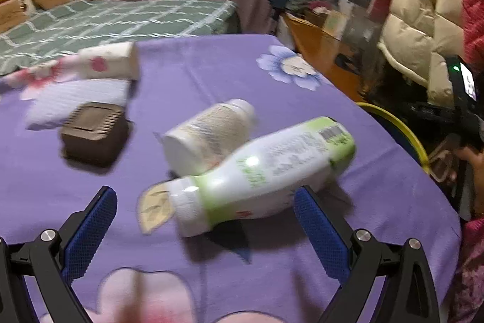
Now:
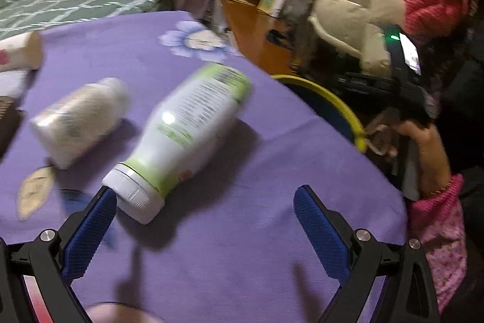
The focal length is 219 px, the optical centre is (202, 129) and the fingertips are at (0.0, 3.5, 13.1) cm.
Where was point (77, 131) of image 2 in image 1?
[220, 149]
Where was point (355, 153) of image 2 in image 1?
[427, 178]
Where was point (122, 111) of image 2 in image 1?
[252, 132]
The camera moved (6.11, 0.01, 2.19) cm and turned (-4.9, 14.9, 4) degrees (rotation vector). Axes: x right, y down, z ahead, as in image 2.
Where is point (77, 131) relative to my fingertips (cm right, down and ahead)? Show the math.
Match in image 1: (220, 149)
Lens distortion: too large to triangulate
Estimated depth ≈ 13.9 cm
Right of the camera ≈ -9.0 cm
Down from the camera ≈ 0.1 cm
From the fingertips = (right, down, depth) - fingertips = (-9.0, 0.1, 13.9) - (0.0, 3.5, 13.1) = (-9.0, -3.4, 0.8) cm
Would the fingertips close on that exact spot? no
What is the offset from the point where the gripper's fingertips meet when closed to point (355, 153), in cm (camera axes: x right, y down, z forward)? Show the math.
Match in image 1: (427, 178)
Lens distortion: too large to triangulate
Estimated depth ≈ 21.6 cm
Right of the camera ≈ 18.6 cm
Down from the camera ≈ 2.9 cm
From the fingertips = (right, down, depth) - fingertips = (18.6, 2.9, 21.6) - (0.0, 3.5, 13.1) = (18.6, -0.6, 8.5) cm
Would the fingertips close on that exact spot? no
